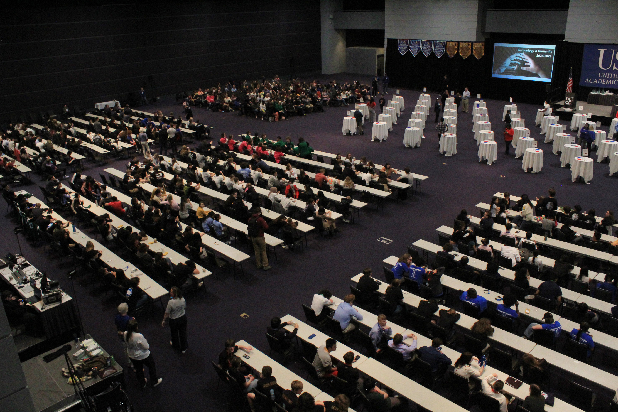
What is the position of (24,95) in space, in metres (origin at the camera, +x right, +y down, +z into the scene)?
(-14.84, -5.74, 25.23)

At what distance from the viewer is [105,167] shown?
1880 cm

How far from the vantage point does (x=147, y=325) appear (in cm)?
935

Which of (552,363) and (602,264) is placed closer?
(552,363)

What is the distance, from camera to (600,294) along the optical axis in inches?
345

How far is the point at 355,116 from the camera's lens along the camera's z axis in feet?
71.2

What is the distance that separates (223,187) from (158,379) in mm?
7256

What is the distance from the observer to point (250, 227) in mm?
10664

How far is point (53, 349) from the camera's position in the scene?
28.2 ft

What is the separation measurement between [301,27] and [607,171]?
26.1m

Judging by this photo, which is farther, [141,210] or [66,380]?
[141,210]

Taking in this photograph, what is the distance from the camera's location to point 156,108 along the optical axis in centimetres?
2853

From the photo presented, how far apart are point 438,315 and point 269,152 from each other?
34.8 ft

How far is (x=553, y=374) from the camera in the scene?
775 centimetres

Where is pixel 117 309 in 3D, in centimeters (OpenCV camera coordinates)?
(-384, 207, 972)

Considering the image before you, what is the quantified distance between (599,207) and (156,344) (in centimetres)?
1226

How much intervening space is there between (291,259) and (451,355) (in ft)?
16.4

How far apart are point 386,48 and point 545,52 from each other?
35.8ft

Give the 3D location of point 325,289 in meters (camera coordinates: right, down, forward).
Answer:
(0.28, 1.49, 8.62)

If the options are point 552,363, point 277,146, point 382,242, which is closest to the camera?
point 552,363

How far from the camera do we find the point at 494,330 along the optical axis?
311 inches

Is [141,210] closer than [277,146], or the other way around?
[141,210]

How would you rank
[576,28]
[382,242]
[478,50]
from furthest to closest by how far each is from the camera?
[478,50], [576,28], [382,242]
